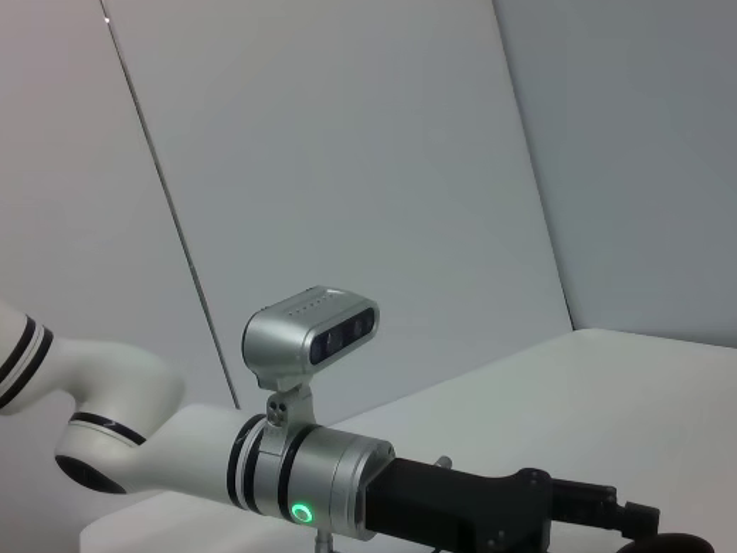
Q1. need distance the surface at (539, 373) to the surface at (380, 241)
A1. 8.6 in

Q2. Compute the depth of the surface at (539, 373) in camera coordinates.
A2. 34.8 in

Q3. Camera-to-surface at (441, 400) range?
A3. 35.1 in

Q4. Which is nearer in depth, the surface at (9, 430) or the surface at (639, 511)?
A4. the surface at (639, 511)

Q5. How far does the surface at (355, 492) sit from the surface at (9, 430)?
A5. 18.4 in

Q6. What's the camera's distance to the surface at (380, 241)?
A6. 36.1 in

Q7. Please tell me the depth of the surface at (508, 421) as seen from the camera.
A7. 30.3 in

